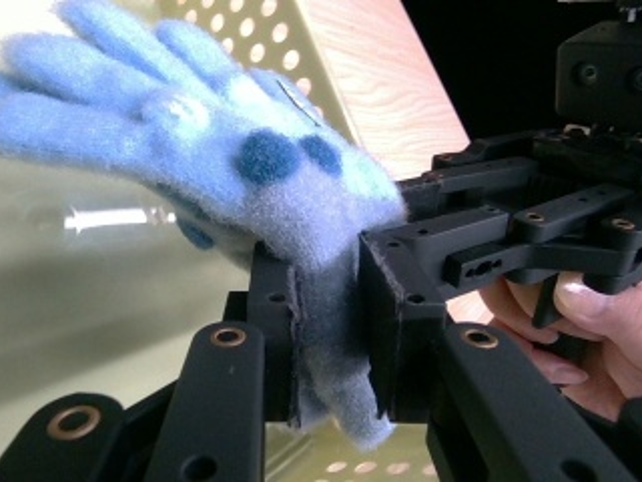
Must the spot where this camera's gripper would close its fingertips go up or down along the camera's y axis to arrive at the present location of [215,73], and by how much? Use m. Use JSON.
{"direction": "up", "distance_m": 0.047}

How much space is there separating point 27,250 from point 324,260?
0.418 ft

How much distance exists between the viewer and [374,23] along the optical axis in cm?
54.2

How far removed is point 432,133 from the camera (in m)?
0.547

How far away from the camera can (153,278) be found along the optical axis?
0.609 ft

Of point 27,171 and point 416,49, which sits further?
point 416,49

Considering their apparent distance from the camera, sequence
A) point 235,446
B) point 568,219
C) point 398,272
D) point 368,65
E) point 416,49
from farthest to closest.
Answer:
1. point 416,49
2. point 368,65
3. point 568,219
4. point 398,272
5. point 235,446

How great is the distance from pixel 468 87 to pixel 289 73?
0.581 m

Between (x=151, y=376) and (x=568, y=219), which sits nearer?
(x=568, y=219)

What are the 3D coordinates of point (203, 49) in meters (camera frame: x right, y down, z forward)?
(-0.028, -0.046, 0.102)

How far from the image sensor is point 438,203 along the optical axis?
15.7 cm

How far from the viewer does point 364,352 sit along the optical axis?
0.089m

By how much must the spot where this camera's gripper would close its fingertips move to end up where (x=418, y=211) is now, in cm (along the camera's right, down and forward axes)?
(3.2, -1.7, 3.7)

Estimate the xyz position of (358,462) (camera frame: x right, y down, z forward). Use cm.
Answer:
(1.5, 9.2, 18.1)

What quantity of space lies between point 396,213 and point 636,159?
0.320 ft

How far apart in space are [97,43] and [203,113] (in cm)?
3.4

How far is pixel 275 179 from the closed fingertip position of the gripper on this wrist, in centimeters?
3.8

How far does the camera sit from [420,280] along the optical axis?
0.079m

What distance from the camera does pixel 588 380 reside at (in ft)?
0.627

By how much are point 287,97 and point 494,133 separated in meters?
0.668

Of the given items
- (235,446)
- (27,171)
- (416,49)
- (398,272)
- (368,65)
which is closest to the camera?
(235,446)

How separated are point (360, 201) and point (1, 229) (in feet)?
0.432

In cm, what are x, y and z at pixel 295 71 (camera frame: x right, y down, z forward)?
(-1.2, -7.9, 20.1)

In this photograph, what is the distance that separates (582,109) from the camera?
0.175m

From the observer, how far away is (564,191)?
16.7cm

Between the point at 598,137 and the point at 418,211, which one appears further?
the point at 598,137

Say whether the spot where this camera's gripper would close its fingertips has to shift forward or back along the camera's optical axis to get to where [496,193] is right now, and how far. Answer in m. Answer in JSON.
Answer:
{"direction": "forward", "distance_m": 0.056}
